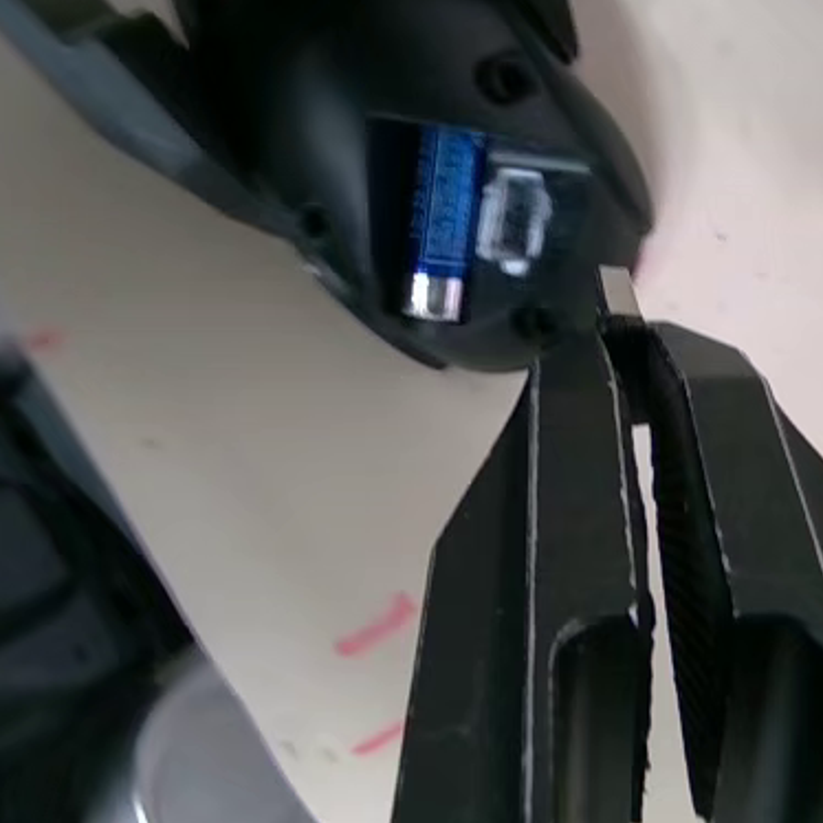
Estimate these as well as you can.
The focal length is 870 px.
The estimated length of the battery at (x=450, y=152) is 3.5 cm.
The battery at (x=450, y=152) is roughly 1.1 cm across.
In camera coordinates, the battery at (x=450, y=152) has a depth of 15.2 cm.
